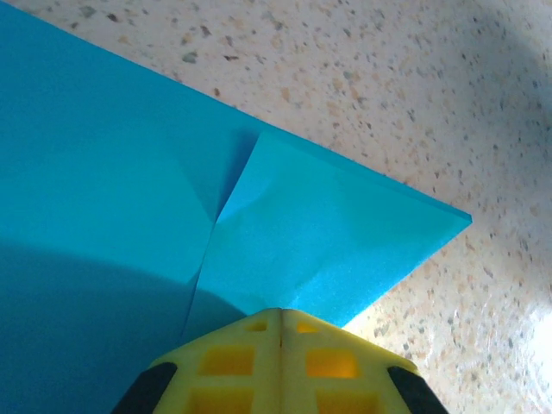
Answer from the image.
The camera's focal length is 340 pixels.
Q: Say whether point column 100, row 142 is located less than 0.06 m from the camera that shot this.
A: Nope
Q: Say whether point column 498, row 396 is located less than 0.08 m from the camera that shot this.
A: Nope
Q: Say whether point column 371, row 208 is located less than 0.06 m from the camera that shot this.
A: Nope
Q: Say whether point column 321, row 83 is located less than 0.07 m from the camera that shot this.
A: Nope
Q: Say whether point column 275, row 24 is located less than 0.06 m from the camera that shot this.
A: Nope
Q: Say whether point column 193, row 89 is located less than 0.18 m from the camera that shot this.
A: Yep
